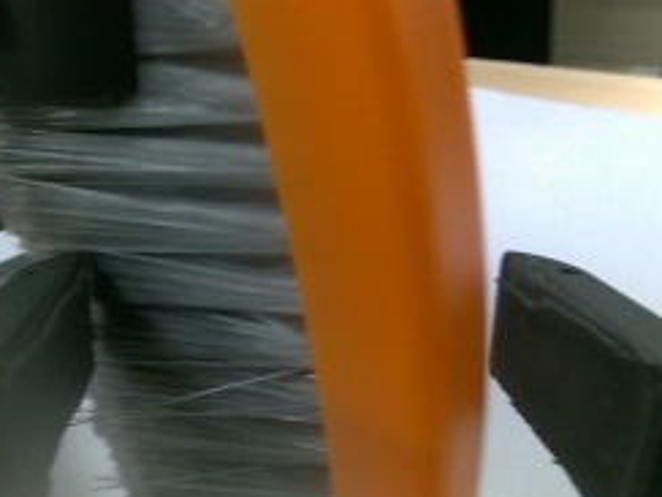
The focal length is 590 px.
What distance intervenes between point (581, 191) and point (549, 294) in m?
0.269

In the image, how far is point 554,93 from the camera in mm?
487

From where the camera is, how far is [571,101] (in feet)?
1.531

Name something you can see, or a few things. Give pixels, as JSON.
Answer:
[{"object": "orange handle", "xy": [370, 240]}, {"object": "bristles", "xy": [207, 335]}]

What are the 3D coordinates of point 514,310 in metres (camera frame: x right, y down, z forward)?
(0.027, 0.009, 0.094)

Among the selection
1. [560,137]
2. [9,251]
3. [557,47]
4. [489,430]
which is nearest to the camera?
[489,430]

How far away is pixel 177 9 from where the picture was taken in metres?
0.078

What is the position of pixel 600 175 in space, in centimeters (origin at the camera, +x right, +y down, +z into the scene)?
(14.4, -4.0, 34.5)

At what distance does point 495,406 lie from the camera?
0.736 feet

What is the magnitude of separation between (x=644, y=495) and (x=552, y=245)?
0.237 m

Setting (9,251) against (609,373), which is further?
(9,251)

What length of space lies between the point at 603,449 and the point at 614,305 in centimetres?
1.9

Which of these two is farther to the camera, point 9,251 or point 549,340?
point 9,251

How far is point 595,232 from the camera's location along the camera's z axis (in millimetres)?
302

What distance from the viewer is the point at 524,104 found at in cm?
44.7

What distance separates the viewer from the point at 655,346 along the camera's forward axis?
0.244 ft

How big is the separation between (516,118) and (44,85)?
39.7 centimetres

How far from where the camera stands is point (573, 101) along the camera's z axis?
465mm
